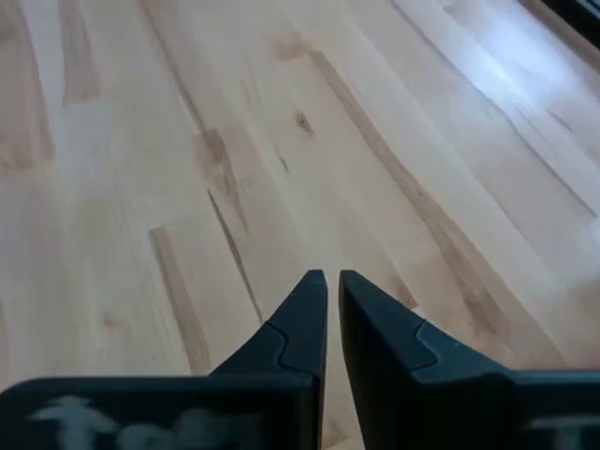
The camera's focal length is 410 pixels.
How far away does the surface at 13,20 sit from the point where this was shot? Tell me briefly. It's about 34.8 cm away.
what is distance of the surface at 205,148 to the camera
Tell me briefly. It's roughly 28.8 cm from the lens.
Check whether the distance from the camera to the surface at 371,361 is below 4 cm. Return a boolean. false
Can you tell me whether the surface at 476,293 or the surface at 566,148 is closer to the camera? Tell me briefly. Closer: the surface at 476,293
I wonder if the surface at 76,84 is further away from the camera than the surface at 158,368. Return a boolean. true
